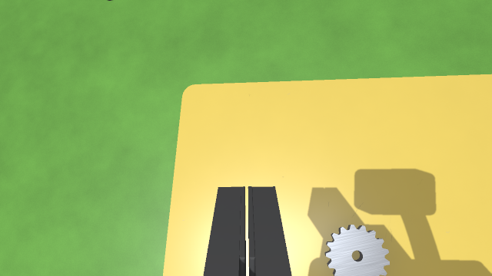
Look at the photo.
For the fingers to point right at the point at <479, 260>, the wrist-cam view says move down.
Seen from the camera, the gear lies at a depth of 234 millimetres.
The left/right gap between the gripper fingers and the gear measures 83 millimetres to the right.
Lining my fingers up with the point at <458, 149> takes a sideways move of 168 millimetres to the right.
In camera coordinates, the point at <458, 149> has a depth of 253 millimetres.
Laterally, the point at <479, 260> lies away from the gripper tips by 167 millimetres to the right.
